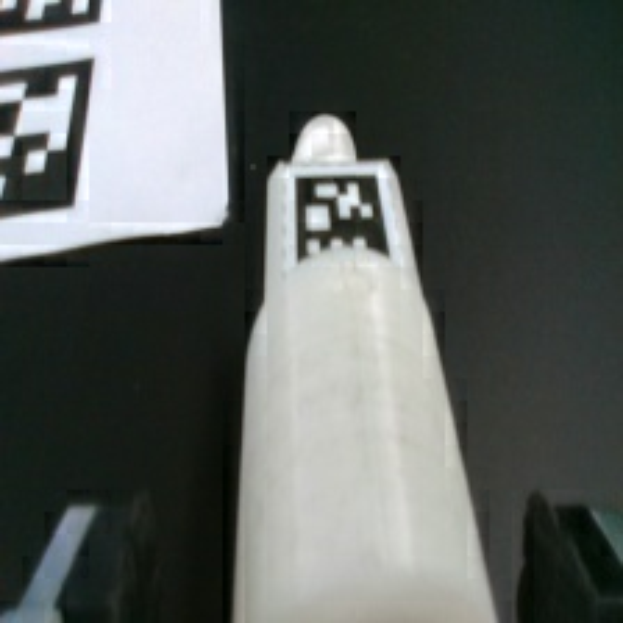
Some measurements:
**Determine the distance from point (354, 240) to point (426, 413). (in millimeters) A rough figure will do.**
The actual distance between point (354, 240) and point (426, 413) is close to 29 millimeters.

**Point (293, 193) is how far from point (438, 432) (millimeters)? A rough figure will do.**
From point (438, 432) to point (293, 193) it is 47 millimeters.

**Distance, point (304, 513) to point (385, 329) (millimeters)? A rough figure will do.**
The 3D distance between point (304, 513) and point (385, 329) comes to 24 millimeters.

**Check: point (440, 532) nearer than 100 millimeters to camera?**
Yes

